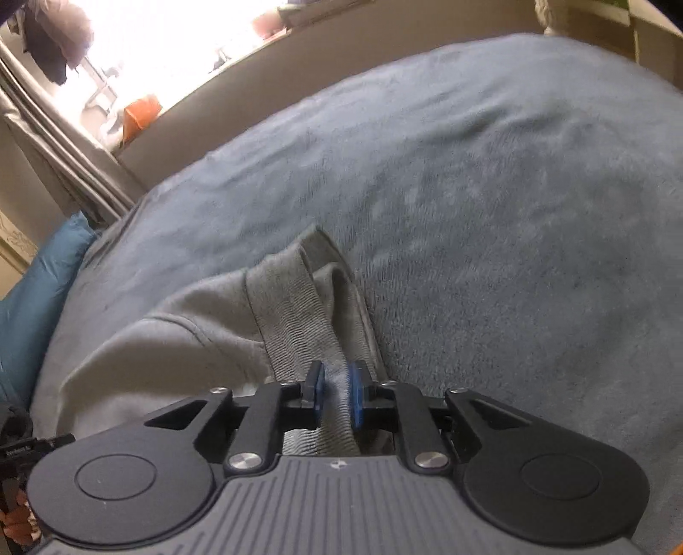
Tell me the distance from the viewpoint to the surface at <145, 144>. (in m) Digits only. Answer: 1.204
Can you tell how far the surface at <190, 110> is from the camera, in m? Digits only. Answer: 1.121
ok so the surface at <512, 276> and the surface at <433, 447>, which one is further away from the camera in this shot Answer: surface at <512, 276>
Please report the distance between the lens and the surface at <480, 448>. (in m) Digits only. Answer: 0.061
